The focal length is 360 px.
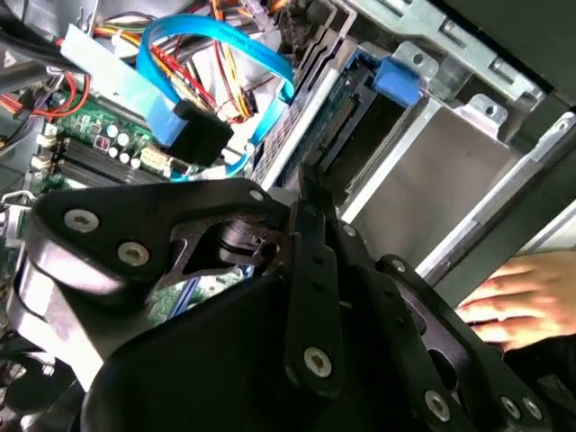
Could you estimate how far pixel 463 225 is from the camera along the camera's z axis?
0.151 metres

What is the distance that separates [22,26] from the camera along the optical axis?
0.177 m

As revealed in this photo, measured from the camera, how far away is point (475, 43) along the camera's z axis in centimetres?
11.2

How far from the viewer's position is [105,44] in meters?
0.220

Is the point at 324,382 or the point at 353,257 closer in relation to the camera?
the point at 324,382

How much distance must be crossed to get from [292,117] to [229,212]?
0.089 metres

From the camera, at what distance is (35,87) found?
0.237 m

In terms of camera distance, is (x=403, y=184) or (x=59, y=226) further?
(x=403, y=184)

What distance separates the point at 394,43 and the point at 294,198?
6.6 centimetres

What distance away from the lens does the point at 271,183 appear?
0.161 meters

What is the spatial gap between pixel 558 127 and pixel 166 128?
0.136 m

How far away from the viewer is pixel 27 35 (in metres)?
0.180

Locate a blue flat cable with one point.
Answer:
(217, 32)

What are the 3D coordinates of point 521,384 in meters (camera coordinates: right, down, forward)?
(0.060, 0.043, 0.090)

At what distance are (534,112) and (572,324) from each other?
328 mm

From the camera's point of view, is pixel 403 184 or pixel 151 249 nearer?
pixel 151 249

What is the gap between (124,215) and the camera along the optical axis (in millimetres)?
78

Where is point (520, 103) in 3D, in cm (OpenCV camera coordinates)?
(8.6, -4.1, 12.9)
